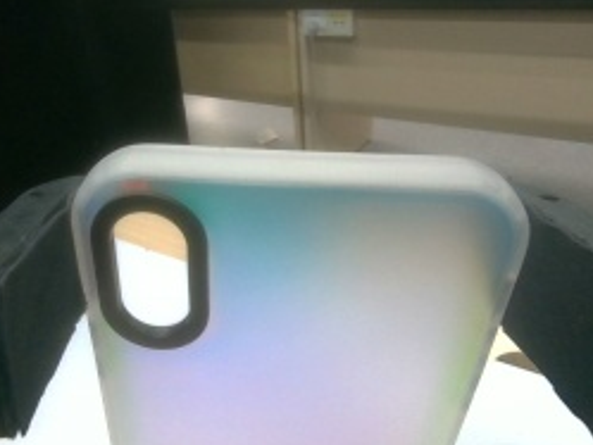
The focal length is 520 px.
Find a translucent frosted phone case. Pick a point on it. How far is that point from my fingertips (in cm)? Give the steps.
Where the fingertips would meet: at (279, 200), depth: about 11.2 cm
Translucent frosted phone case: at (358, 248), depth: about 7.7 cm
Ahead = object depth - fingertip depth = 7.7 - 11.2 = -3.5 cm
Right of the fingertips: about 0.9 cm
Down from the fingertips: about 0.5 cm
Total distance = sqrt(ahead^2 + right^2 + down^2) = sqrt((-3.5)^2 + 0.9^2 + 0.5^2) = 3.6 cm
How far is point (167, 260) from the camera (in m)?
0.511
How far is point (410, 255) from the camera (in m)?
0.077
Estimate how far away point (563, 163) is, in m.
2.048
